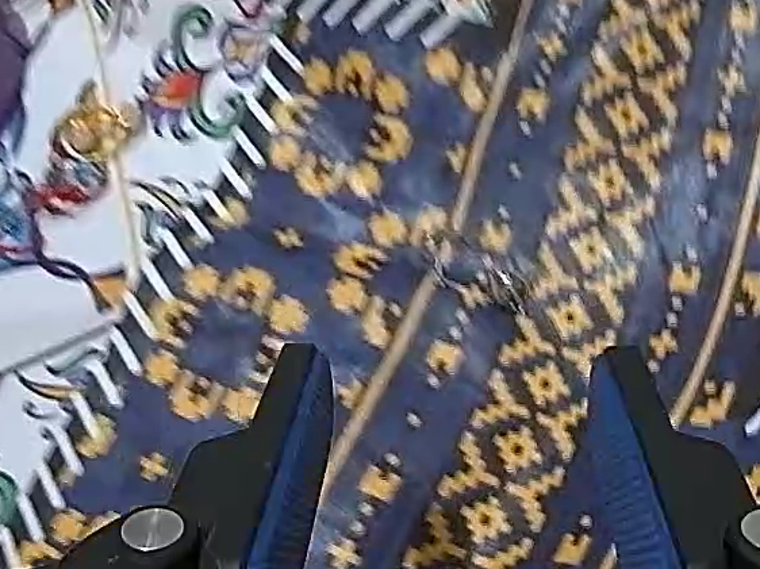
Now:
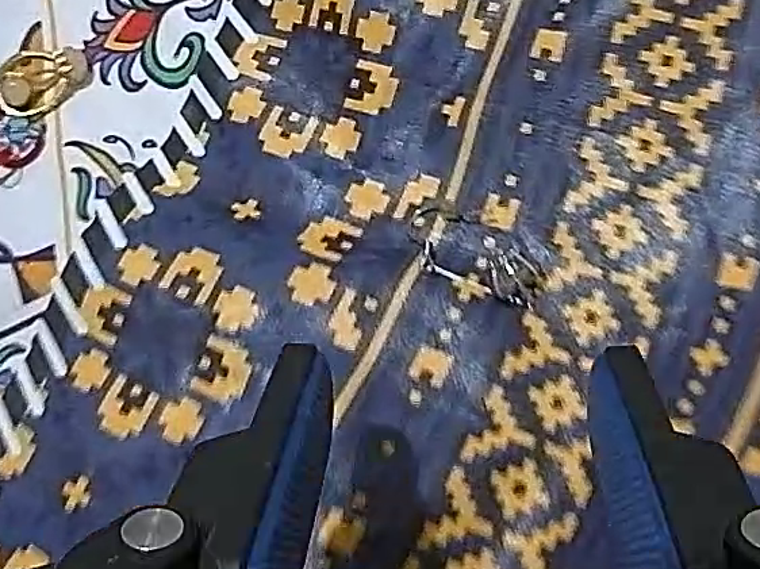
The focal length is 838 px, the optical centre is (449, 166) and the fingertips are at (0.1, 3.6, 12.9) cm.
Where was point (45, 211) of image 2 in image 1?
[114, 238]
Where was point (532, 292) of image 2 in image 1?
[523, 298]
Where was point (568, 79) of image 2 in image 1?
[548, 130]
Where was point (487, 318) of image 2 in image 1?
[487, 319]
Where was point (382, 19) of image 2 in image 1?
[397, 84]
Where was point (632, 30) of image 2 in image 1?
[598, 91]
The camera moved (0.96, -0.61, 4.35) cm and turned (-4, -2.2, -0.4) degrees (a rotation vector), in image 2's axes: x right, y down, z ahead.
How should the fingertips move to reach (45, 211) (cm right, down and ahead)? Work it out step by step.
Match in image 1: (114, 238)
Lens distortion: too large to triangulate
Depth ~ 18.0 cm
Right of the camera ~ -9.5 cm
Down from the camera ~ 1.1 cm
Offset = (right, down, depth) - fingertips = (-9.5, 1.1, 18.0) - (0.1, 3.6, 12.9) = (-9.6, -2.5, 5.1) cm
Between the fingers? no
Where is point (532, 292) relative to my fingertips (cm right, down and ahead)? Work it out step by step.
Match in image 1: (523, 298)
Lens distortion: small
Without the rotation = (523, 298) rotated by (4, 2.2, 0.4) degrees = (554, 240)
Parallax in y = 240 - 292 = -52 px
Pixels from centre = 240 - 166 = 74 px
Depth = (focal length * move down - pixels from centre * move ahead) / parallax = (838 * (-0.61) - 74 * 4.35) / (-52) = (-511.18 - 321.9) / (-52) = -833.08 / (-52) = 16.0 cm
Right of the camera = (x - centre x) * depth / focal length = (532 - 449) * 16.0 / 838 = 1.6 cm
Down from the camera = (y - centre y) * depth / focal length = (292 - 166) * 16.0 / 838 = 2.4 cm
Offset = (right, down, depth) - fingertips = (1.6, 2.4, 16.0) - (0.1, 3.6, 12.9) = (1.5, -1.2, 3.1) cm
Between the fingers? no
